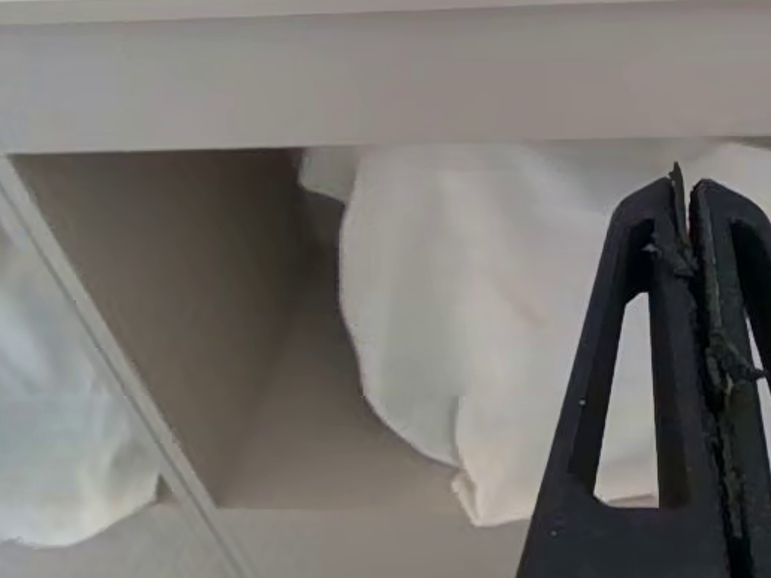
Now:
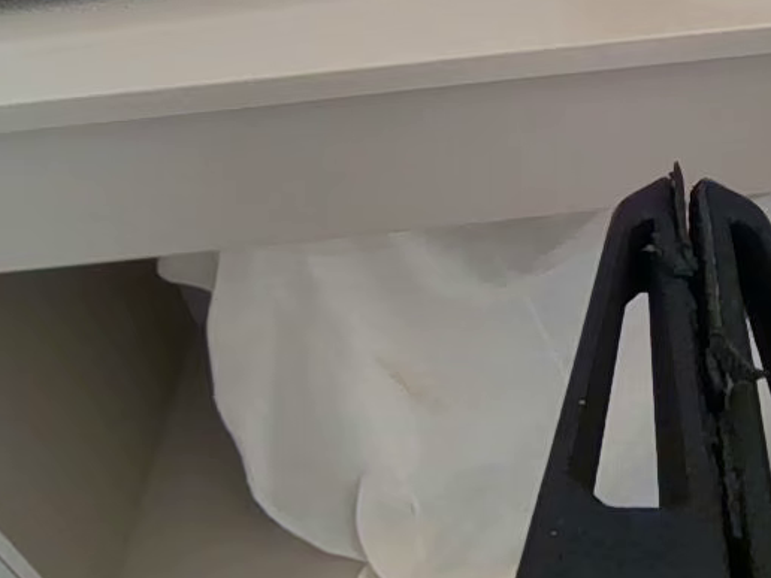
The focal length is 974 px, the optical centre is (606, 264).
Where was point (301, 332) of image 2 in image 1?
[424, 242]
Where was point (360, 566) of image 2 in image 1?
[455, 471]
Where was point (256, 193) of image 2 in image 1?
[408, 93]
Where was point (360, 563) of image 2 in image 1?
[456, 469]
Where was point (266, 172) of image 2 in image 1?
[419, 74]
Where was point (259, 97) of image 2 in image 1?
[421, 3]
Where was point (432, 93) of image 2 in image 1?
[572, 10]
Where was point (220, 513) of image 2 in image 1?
[332, 411]
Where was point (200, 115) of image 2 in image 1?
[369, 16]
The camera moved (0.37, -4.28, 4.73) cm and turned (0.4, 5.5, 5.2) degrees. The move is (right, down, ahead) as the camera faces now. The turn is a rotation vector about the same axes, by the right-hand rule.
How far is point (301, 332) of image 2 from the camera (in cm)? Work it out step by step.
Same point in image 1: (424, 242)
Lens distortion: small
Corrected for the turn = (424, 242) rotated by (-0.4, -5.5, -5.2) degrees = (324, 270)
Shift in y = 270 - 332 = -62 px
Pixels from centre = 270 - 264 = 6 px
Depth = (focal length * move down - pixels from centre * move ahead) / shift = (974 * (-4.28) - 6 * 4.73) / (-62) = (-4168.72 - 28.38) / (-62) = -4197.1 / (-62) = 67.7 cm
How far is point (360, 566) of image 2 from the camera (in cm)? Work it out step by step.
Same point in image 1: (455, 471)
Lens distortion: small
Corrected for the turn = (455, 471) rotated by (-0.4, -5.5, -5.2) degrees = (378, 500)
Shift in y = 500 - 566 = -66 px
Pixels from centre = 500 - 264 = 236 px
Depth = (focal length * move down - pixels from centre * move ahead) / shift = (974 * (-4.28) - 236 * 4.73) / (-66) = (-4168.72 - 1116.28) / (-66) = -5285 / (-66) = 80.1 cm
